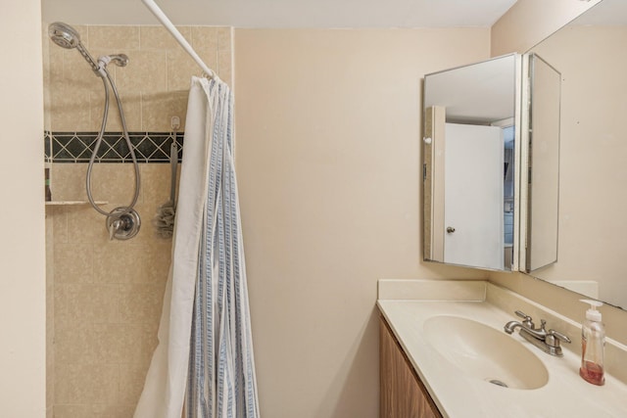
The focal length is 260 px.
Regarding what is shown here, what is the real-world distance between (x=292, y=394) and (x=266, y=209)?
94cm

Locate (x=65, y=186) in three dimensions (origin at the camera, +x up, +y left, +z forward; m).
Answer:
(0.11, 1.22, 1.26)

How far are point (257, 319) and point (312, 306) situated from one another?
0.94 feet

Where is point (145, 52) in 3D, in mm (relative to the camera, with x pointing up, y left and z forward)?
(759, 813, 1247)

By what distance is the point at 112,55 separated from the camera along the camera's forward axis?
47.7 inches

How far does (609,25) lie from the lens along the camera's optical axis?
2.49 ft

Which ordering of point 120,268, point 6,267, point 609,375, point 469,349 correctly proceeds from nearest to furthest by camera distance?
point 6,267 → point 609,375 → point 469,349 → point 120,268

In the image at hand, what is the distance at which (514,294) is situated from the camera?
115 cm

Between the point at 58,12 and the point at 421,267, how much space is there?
2.10 m

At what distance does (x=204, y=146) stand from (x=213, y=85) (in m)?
0.25

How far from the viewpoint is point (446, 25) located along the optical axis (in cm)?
127

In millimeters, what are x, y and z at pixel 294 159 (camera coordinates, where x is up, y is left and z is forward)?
(254, 97, 1308)

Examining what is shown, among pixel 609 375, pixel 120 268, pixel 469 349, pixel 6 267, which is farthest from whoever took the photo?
pixel 120 268

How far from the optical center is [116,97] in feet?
3.96

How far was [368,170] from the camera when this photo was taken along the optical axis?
131 cm

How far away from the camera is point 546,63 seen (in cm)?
98

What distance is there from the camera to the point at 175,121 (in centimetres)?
125

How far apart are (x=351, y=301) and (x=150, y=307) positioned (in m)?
1.00

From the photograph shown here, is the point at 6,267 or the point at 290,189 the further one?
the point at 290,189

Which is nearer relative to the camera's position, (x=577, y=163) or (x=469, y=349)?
(x=577, y=163)

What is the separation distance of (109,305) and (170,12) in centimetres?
143

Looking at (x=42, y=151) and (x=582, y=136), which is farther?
(x=582, y=136)

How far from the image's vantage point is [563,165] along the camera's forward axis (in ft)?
2.98
